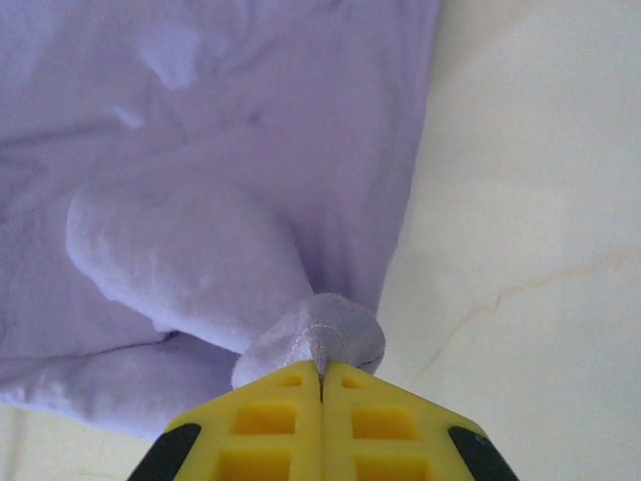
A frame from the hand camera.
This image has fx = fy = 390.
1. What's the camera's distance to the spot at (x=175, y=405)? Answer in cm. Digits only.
27.1
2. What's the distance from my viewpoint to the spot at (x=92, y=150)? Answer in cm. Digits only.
34.9
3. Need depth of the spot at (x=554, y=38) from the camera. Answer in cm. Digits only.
28.2
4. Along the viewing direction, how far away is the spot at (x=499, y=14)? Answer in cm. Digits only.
29.1
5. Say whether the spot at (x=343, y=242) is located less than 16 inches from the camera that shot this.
Yes
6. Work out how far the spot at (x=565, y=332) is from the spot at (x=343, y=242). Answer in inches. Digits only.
6.5
